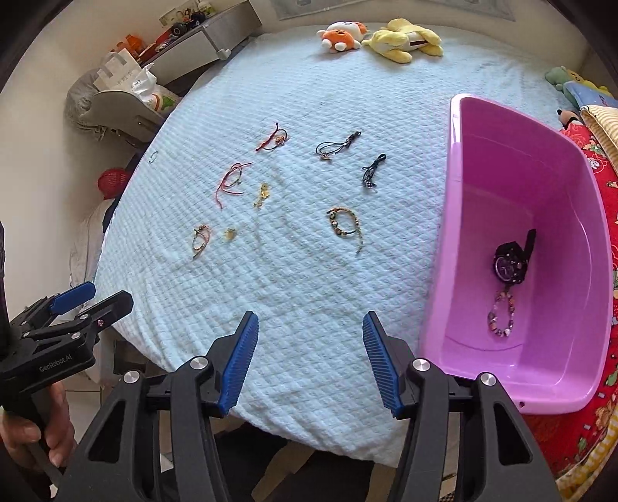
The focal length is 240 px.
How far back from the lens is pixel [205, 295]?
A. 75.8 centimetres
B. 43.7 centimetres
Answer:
B
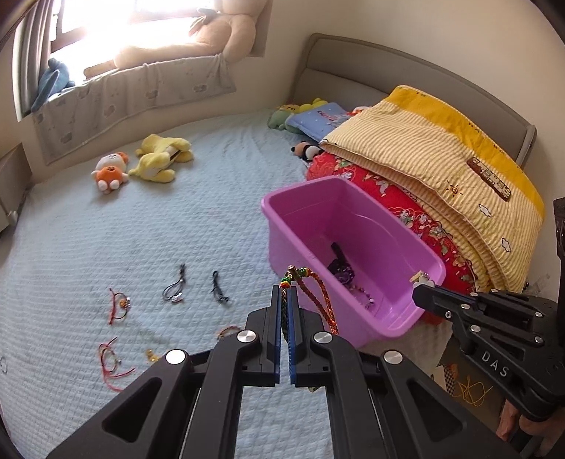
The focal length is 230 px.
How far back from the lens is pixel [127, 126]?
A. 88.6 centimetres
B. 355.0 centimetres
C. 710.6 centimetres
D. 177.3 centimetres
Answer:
A
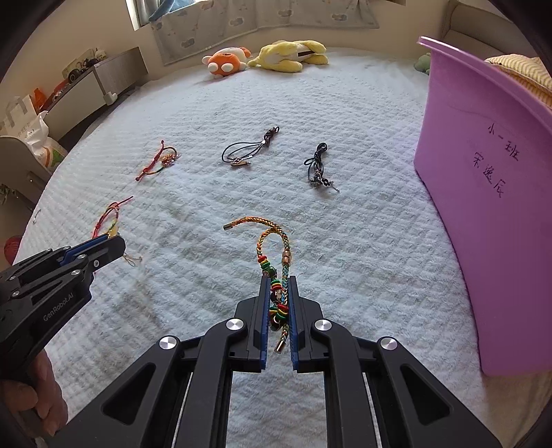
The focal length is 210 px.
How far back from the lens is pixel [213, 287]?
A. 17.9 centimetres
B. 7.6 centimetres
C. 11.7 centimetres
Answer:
A
